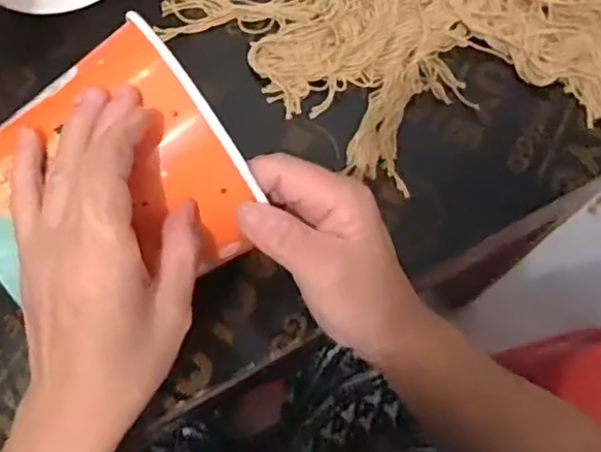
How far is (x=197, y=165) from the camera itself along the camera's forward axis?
324 mm

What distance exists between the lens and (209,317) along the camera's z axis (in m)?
0.430

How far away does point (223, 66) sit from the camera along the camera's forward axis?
19.76 inches

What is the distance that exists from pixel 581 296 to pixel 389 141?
0.877 metres

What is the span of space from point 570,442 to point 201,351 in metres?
0.225

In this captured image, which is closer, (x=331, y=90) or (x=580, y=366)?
(x=331, y=90)

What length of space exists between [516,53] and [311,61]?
160mm

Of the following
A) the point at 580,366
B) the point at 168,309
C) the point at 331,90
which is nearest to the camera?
the point at 168,309

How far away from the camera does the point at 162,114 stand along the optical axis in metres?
0.316

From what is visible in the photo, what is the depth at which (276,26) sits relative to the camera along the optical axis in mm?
511

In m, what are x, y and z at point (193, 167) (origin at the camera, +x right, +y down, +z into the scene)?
(-0.056, -0.032, 0.324)

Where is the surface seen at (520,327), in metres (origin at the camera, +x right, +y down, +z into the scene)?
(0.404, 0.178, 1.264)

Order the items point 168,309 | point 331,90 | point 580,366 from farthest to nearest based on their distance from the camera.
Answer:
point 580,366 → point 331,90 → point 168,309

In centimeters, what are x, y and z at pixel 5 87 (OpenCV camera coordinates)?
(-32.2, -15.2, 65.1)

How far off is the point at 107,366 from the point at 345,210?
14.0 centimetres

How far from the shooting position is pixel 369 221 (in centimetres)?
34.1

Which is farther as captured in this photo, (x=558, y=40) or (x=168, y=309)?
(x=558, y=40)

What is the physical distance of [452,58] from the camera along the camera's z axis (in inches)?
19.81

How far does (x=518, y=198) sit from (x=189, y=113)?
0.272 m

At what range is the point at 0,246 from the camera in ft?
1.043

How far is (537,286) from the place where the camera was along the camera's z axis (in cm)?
124.0

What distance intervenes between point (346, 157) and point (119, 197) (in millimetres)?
237
